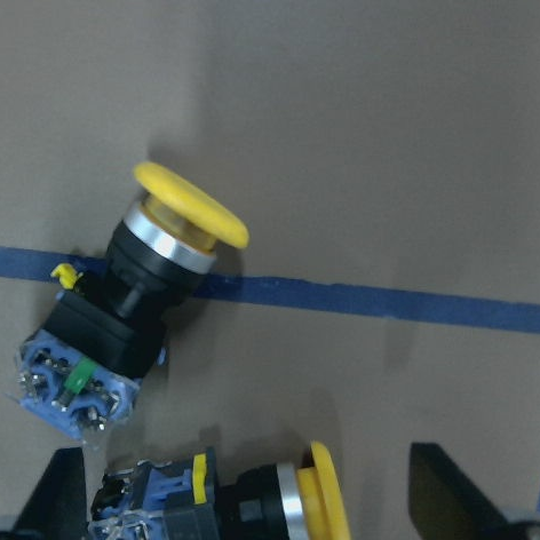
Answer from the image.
(1) Am I supposed to move up or down in my camera frame to point at the yellow cap seen at 171,190? Return JSON.
Solution: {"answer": "up"}
(2) Horizontal alignment with the yellow cap seen at 171,190 requires moving which way, left or right? Return JSON.
Solution: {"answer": "left"}
(3) What's the range from the camera to the yellow cap seen at 171,190? In millimeters, please. Return JSON.
Solution: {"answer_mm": 139}
